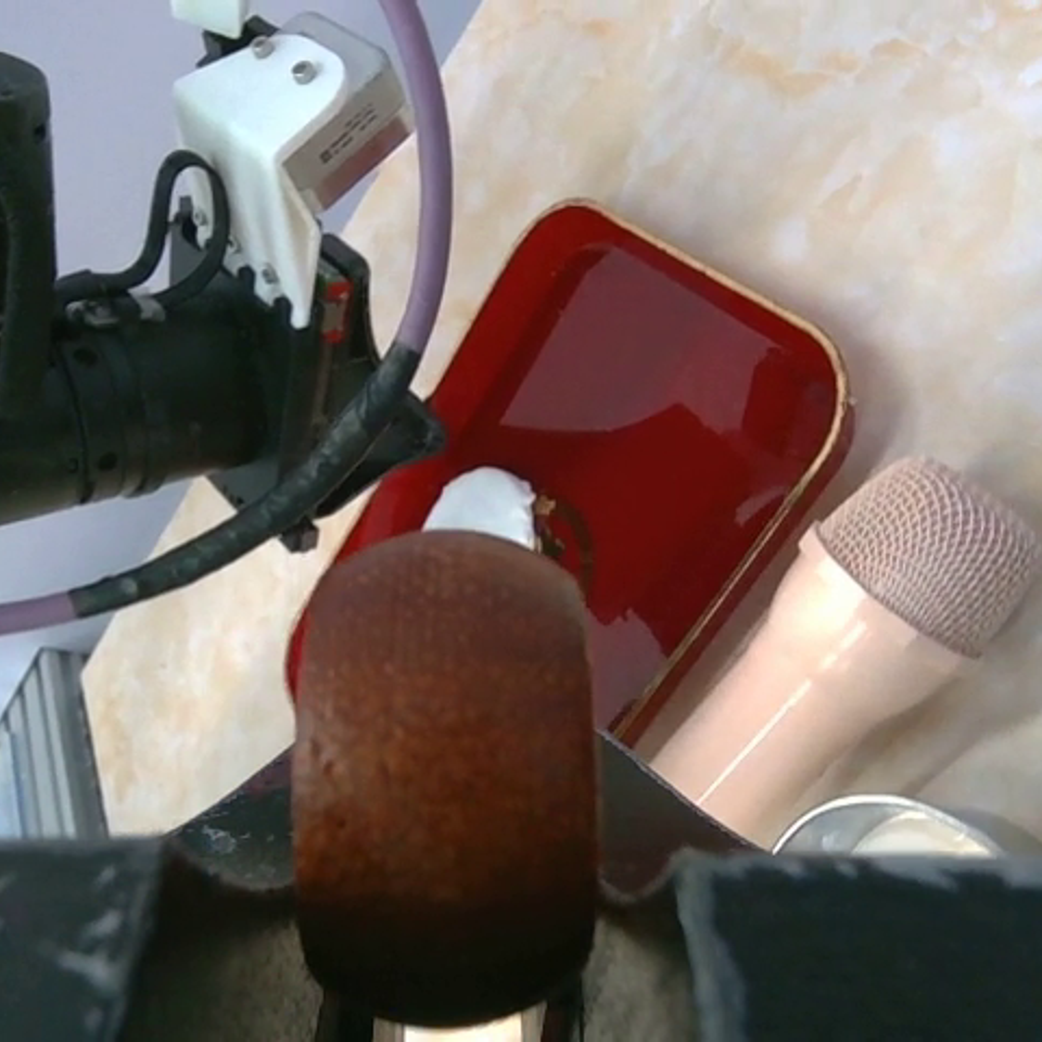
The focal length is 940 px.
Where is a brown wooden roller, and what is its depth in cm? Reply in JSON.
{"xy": [443, 715], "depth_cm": 6.2}
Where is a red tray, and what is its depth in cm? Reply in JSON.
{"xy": [643, 389], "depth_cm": 32.7}
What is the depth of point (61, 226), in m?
0.507
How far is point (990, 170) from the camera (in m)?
0.254
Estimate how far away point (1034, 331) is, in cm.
23.7
